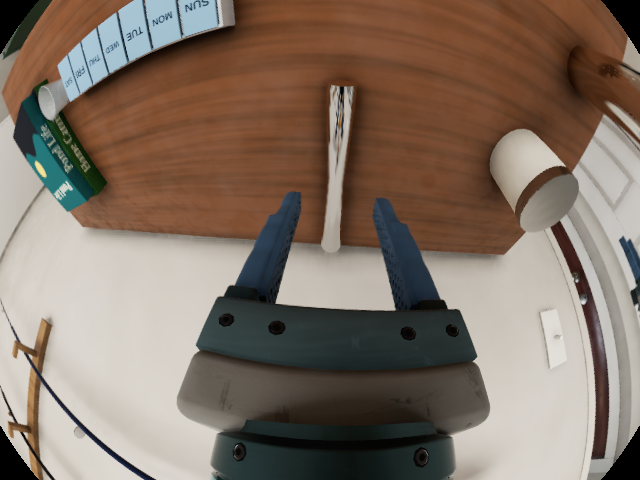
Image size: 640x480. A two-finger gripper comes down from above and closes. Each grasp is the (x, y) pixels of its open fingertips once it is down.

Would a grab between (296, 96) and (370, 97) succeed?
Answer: No

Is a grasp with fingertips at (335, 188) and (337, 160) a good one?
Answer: No

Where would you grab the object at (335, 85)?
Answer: [[317, 180], [354, 182]]

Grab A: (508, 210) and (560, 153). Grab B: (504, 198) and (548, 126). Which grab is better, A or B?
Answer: A

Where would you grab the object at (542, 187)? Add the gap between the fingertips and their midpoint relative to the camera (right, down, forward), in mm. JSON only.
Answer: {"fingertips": [[508, 209], [563, 158]], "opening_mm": 90, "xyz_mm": [222, -56, 146]}

